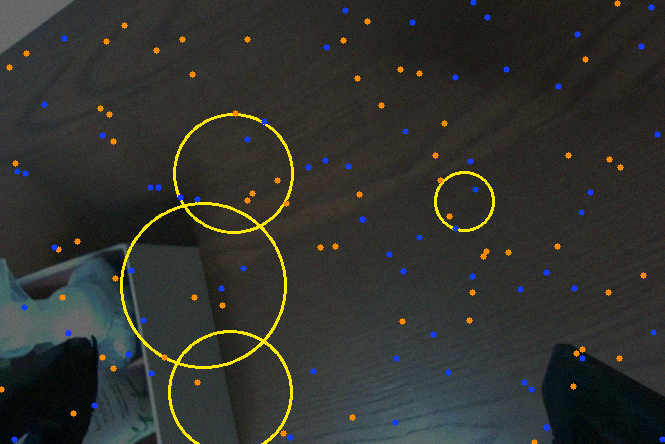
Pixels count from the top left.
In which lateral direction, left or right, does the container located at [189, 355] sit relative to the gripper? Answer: Left.
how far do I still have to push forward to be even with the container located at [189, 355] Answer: Approx. 0.204 m.
